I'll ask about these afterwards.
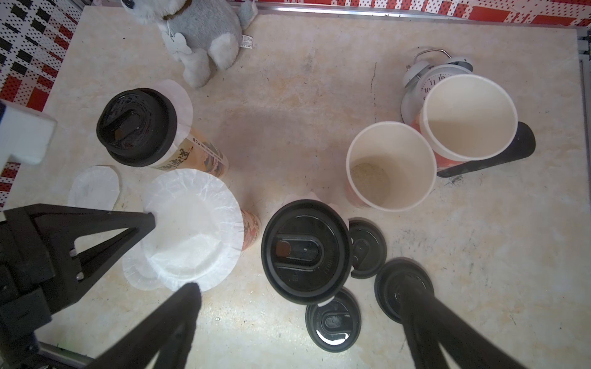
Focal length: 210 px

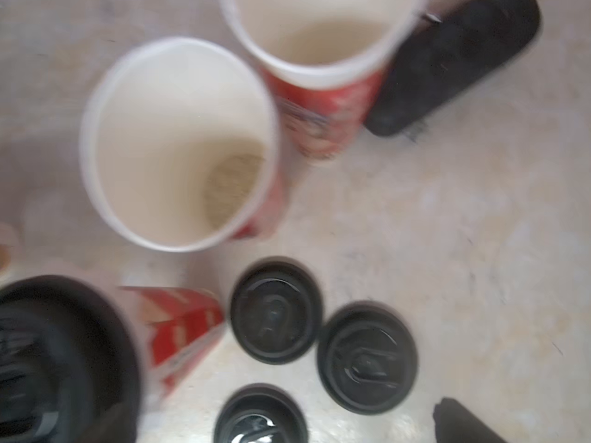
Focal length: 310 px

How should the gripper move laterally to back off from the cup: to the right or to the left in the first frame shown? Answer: left
